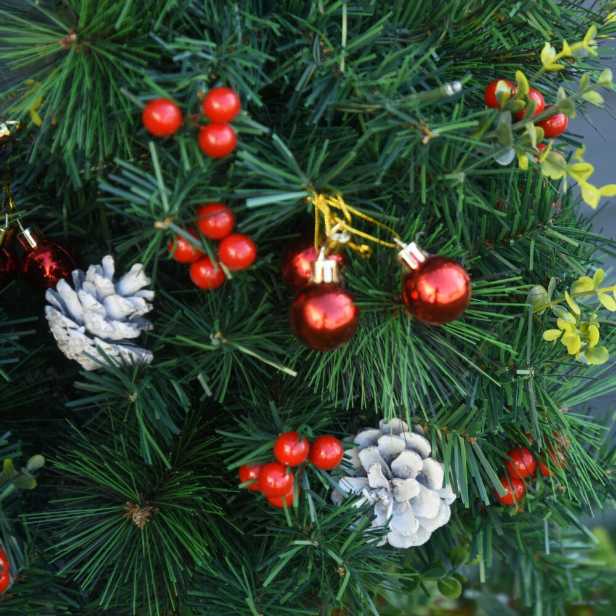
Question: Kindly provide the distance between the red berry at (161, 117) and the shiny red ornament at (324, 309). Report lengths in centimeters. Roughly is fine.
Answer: 10 cm

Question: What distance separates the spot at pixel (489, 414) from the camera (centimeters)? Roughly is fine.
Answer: 46 cm

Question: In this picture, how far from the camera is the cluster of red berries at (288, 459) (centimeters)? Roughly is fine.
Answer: 42 cm

